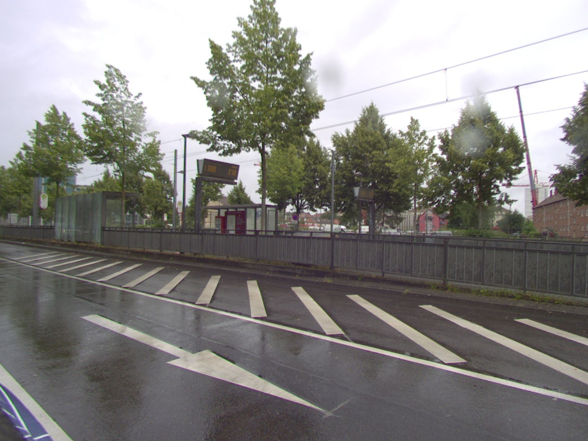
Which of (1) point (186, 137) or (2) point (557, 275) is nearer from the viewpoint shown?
(2) point (557, 275)

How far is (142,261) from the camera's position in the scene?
48.2 ft

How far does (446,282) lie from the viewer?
7.64 meters

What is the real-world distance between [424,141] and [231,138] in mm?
11635

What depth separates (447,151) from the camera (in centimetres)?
2908

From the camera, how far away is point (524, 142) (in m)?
28.0

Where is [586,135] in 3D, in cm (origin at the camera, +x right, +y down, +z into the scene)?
(1923, -541, 2388)

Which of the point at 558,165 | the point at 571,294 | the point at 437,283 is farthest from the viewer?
the point at 558,165

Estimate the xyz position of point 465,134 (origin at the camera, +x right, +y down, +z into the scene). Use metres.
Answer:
(13.20, -6.41, 28.26)

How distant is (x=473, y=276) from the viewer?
279 inches

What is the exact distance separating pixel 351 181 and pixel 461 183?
9.53 metres

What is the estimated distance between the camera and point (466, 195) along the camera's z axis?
3035 cm

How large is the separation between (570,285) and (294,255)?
244 inches

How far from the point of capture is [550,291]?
619 centimetres

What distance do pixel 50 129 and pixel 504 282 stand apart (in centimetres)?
2706

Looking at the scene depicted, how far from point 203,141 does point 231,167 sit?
2245 mm

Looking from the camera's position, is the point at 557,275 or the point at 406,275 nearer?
the point at 557,275

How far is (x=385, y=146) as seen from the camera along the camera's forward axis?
32602 mm

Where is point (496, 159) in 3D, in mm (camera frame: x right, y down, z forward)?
(15188, -4450, 27436)

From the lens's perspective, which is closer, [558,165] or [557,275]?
[557,275]

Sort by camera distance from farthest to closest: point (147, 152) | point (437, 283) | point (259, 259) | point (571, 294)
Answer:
1. point (147, 152)
2. point (259, 259)
3. point (437, 283)
4. point (571, 294)

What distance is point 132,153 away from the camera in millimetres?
17694

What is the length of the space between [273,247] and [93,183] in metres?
74.3
